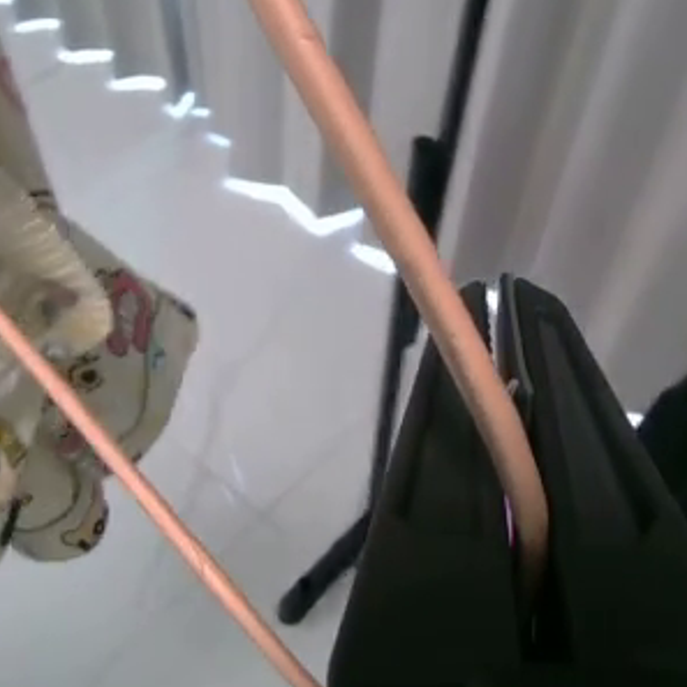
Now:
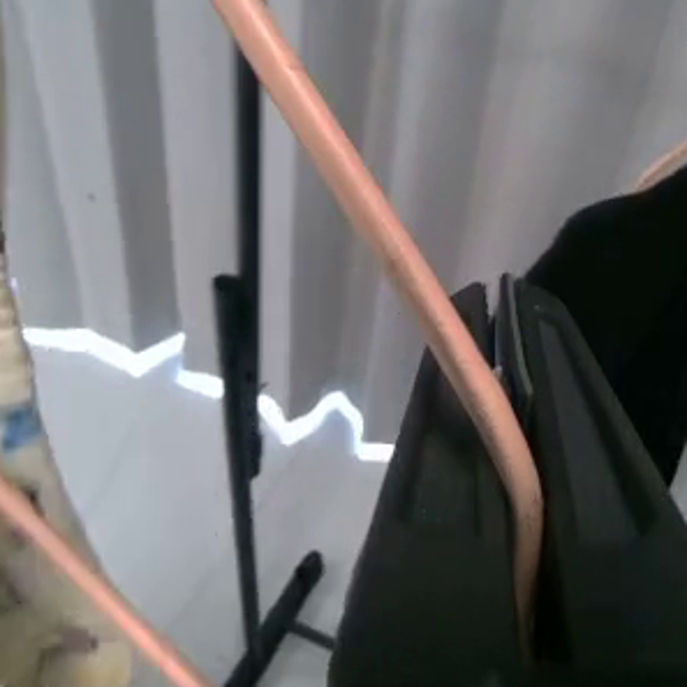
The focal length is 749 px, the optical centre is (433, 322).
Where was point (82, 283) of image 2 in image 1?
[269, 150]
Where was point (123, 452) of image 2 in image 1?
[284, 313]
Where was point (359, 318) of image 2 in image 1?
[527, 222]
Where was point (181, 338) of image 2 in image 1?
[350, 218]
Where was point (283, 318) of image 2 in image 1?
[452, 210]
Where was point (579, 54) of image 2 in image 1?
out of view
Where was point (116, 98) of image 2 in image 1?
out of view
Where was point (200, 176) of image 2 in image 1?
[397, 57]
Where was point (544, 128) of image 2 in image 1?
out of view
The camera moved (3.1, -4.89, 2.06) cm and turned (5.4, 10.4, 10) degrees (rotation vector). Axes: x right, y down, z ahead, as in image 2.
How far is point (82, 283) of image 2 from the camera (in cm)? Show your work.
In image 1: (269, 150)
Lens distortion: small
With the camera's turn undone = (269, 150) rotated by (-5.4, -10.4, -10) degrees = (100, 259)
Disparity in y = 259 − 283 = -24 px
Pixels from centre = 259 − 322 = -63 px
Depth = (focal length × move down − pixels from centre × move ahead) ÷ disparity = (749 × (-4.89) − (-63) × 2.06) ÷ (-24) = (-3662.61 − (-129.78)) ÷ (-24) = -3532.83 ÷ (-24) = 147.2 cm
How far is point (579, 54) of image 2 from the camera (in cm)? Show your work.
In image 1: out of view, so can't triangulate
Depth by eye ≈ 91.6 cm
